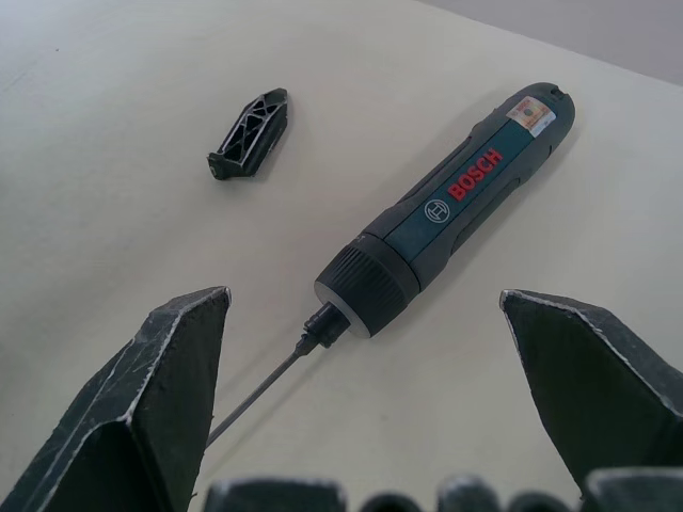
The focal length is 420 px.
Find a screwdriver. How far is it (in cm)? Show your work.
Pixel: (459, 203)
Edge pixels: (361, 232), (420, 291)
Span in pixels = √((420 − 361)² + (291 − 232)²) = 83 px
Actual span ≈ 3.6 cm
Distance = focal length × actual span / span in pixels = 420 × 3.6 / 83 = 18.2 cm
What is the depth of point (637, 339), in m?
0.068
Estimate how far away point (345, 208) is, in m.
0.223
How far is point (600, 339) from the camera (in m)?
0.068
